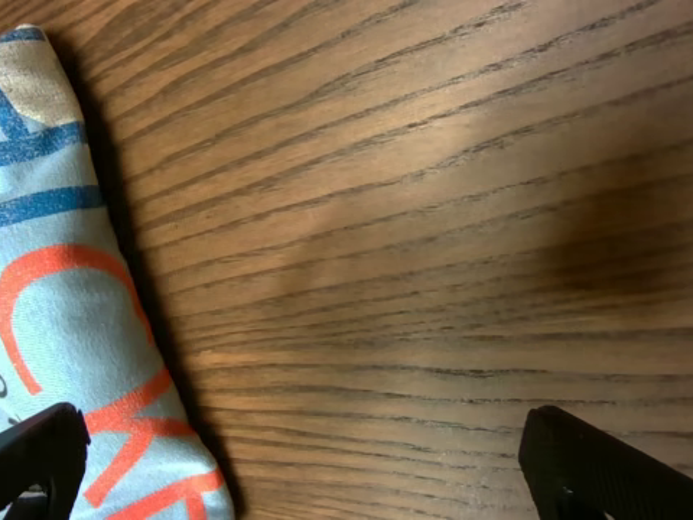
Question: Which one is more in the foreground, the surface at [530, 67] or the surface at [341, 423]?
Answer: the surface at [530, 67]

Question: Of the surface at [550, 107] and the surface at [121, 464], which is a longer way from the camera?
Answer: the surface at [121, 464]

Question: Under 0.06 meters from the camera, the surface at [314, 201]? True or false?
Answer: false

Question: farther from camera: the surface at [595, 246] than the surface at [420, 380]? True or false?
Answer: false

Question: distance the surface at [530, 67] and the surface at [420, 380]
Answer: around 0.090 meters

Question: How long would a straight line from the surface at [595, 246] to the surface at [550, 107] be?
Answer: around 0.036 meters

